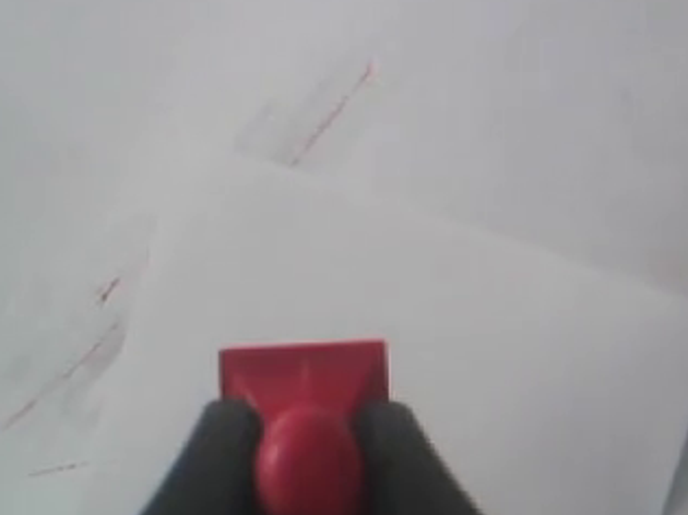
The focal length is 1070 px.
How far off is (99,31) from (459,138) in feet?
0.27

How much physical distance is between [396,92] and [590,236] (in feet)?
0.14

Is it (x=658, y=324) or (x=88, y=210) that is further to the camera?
(x=88, y=210)

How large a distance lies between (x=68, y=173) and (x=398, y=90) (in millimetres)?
73

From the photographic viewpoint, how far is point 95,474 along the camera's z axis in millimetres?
214

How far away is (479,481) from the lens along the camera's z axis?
0.19 metres

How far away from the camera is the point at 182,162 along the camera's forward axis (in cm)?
21.1

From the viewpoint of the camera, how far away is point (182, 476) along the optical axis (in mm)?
99

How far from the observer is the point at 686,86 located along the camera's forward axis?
0.18m

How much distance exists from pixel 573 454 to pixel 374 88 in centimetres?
7.3

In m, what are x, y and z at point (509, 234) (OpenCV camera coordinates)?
(0.028, -0.004, 0.187)

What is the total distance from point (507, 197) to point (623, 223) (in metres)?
0.02

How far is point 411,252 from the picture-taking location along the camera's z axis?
0.19 meters

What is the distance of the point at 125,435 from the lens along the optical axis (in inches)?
8.36

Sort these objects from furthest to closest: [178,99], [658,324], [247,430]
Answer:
[178,99] → [658,324] → [247,430]

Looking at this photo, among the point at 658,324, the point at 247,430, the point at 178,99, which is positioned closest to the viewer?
the point at 247,430

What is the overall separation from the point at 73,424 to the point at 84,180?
0.05 metres

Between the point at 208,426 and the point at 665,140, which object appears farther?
the point at 665,140

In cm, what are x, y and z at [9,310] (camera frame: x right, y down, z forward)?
(-7.1, 1.1, 22.5)

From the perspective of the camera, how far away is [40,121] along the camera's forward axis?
225 millimetres

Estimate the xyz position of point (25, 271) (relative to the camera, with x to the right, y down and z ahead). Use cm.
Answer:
(-6.7, 0.3, 22.4)

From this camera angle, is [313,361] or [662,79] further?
[662,79]

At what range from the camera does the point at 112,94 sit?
0.22 m
